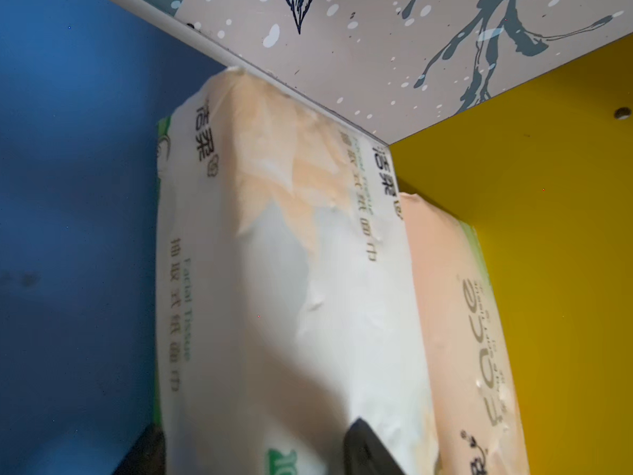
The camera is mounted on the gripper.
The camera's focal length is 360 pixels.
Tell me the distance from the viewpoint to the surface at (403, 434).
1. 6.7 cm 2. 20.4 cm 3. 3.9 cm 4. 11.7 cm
4
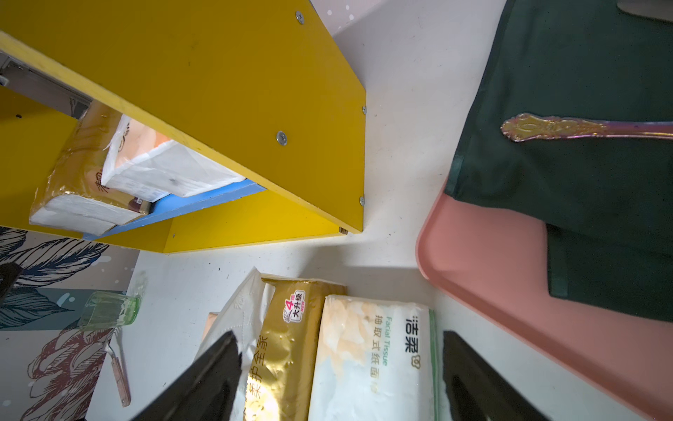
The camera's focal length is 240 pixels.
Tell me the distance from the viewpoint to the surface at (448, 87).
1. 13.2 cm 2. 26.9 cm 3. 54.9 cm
2
